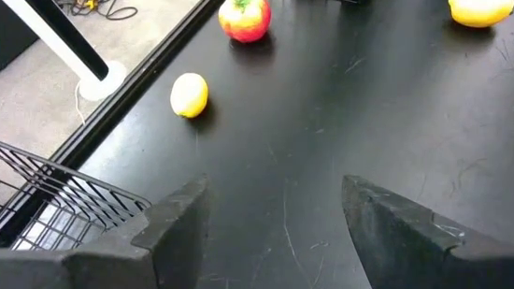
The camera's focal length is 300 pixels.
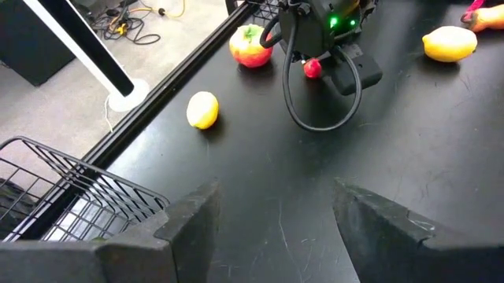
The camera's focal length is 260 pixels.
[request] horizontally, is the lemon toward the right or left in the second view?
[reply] right
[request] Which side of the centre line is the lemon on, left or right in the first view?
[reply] right
